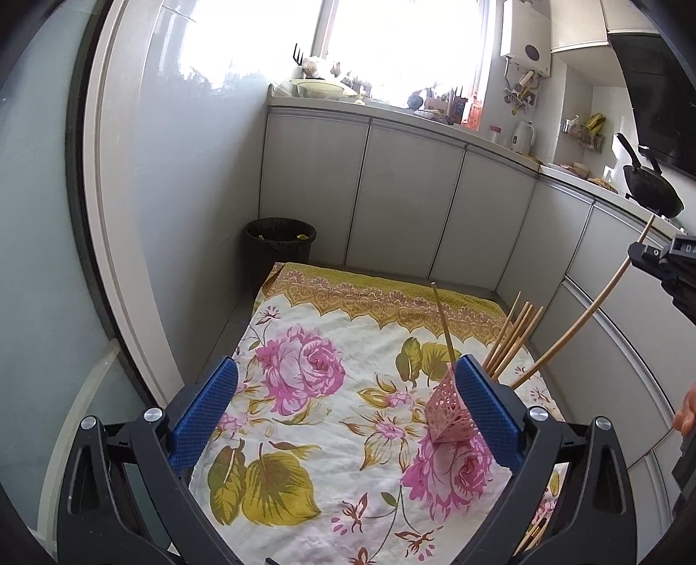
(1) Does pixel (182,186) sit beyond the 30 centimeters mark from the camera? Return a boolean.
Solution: true
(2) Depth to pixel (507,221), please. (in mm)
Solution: I'd say 1069 millimeters.
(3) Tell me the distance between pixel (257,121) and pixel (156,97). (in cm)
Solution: They're about 57.3 centimeters apart.
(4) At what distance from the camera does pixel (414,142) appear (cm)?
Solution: The depth is 91.5 centimeters.
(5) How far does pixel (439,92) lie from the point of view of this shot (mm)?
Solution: Somewhere near 1226 millimeters.
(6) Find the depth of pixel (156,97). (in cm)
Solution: The depth is 27.6 centimeters.
